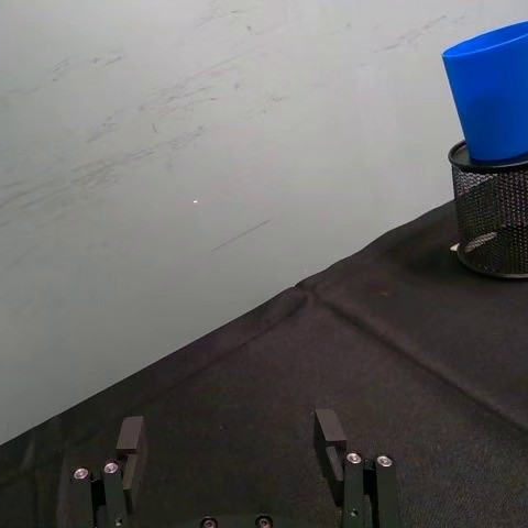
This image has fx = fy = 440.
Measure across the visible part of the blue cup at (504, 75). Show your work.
True size ~ 9.6 cm
Opposite edges: (493, 30), (525, 154)
Size in the image = sqrt((525 - 493)**2 + (154 - 30)**2) = 128 px
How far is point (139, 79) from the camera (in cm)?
60.9
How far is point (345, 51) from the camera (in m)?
0.705
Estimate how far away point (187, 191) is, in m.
0.680
